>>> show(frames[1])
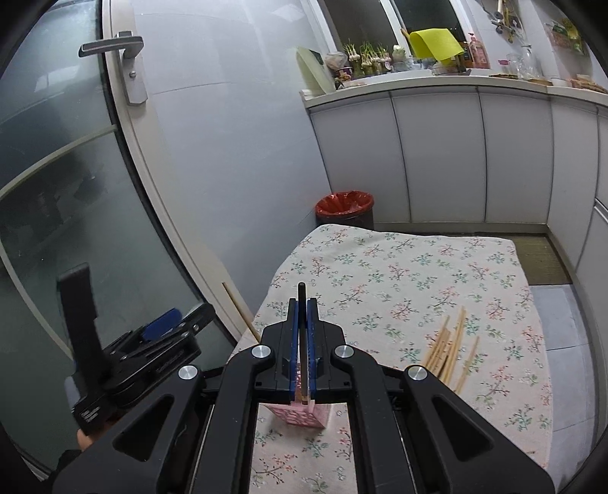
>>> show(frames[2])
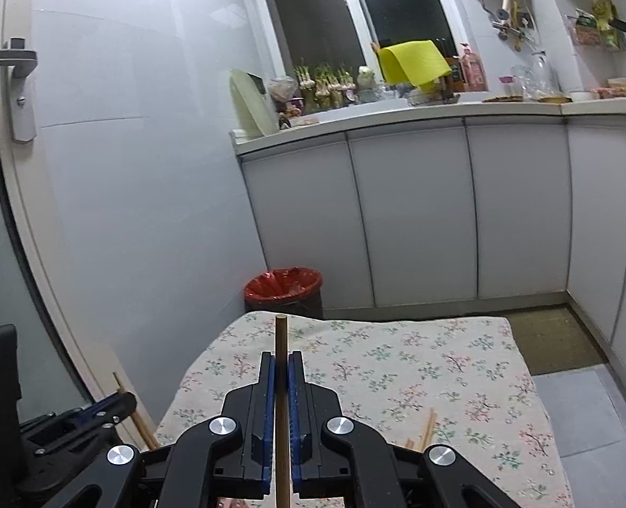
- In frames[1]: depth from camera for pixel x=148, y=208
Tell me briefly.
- The camera is separated from pixel x=148, y=208 by 320 millimetres.
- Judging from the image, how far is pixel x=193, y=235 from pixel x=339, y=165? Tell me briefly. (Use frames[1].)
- The actual distance between pixel x=193, y=235 and pixel x=339, y=165 is close to 882 millimetres.
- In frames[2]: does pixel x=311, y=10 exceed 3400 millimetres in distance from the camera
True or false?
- False.
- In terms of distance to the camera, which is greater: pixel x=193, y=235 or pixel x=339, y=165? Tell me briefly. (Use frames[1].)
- Of the two, pixel x=193, y=235 and pixel x=339, y=165, the farther is pixel x=339, y=165.
